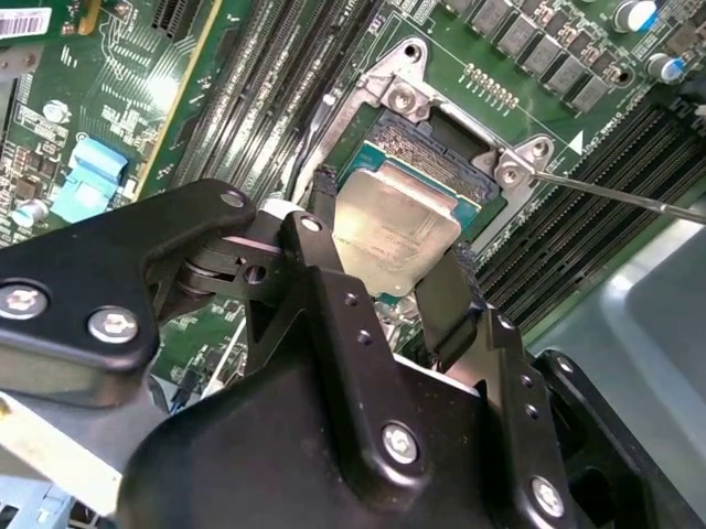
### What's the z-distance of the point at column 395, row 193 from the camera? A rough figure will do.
I'd say 14 cm.

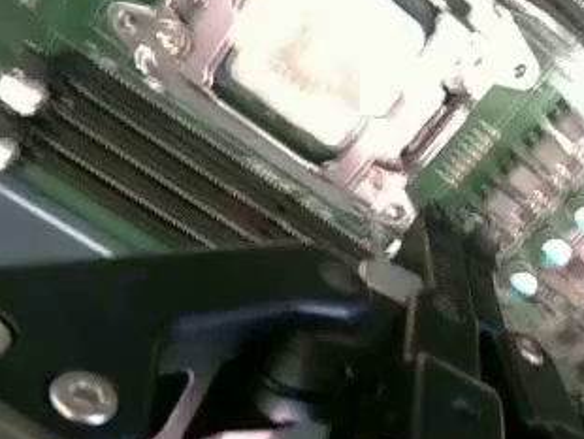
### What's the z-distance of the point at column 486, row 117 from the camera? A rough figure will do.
I'd say 22 cm.

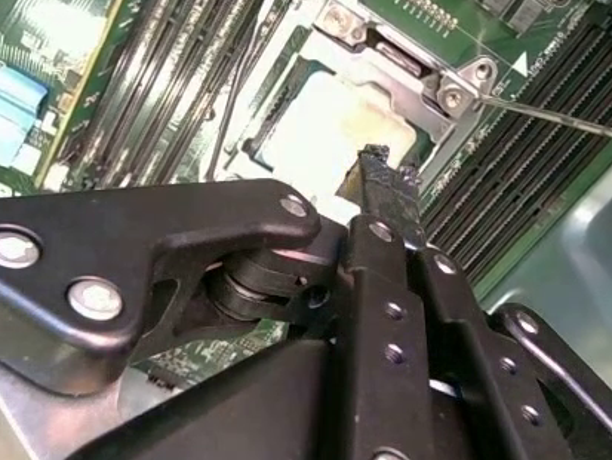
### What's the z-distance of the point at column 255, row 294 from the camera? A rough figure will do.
I'd say 11 cm.

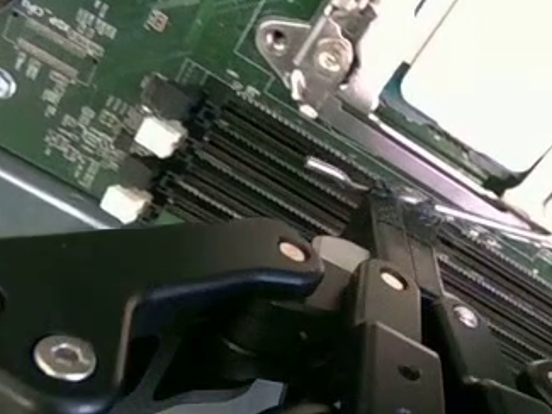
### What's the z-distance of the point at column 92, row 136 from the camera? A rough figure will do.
I'd say 18 cm.

